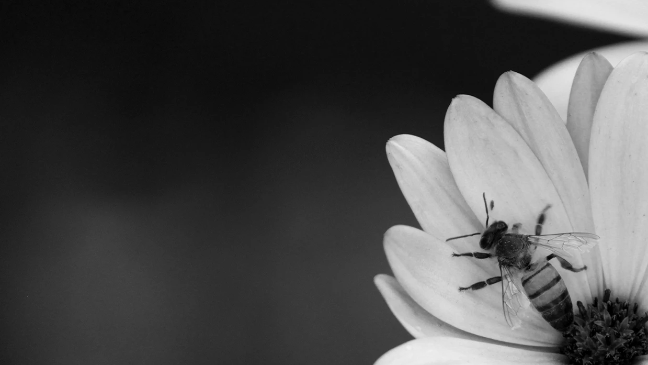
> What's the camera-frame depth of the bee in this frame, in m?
approx. 0.154 m
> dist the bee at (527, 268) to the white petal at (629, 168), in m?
approx. 0.017 m
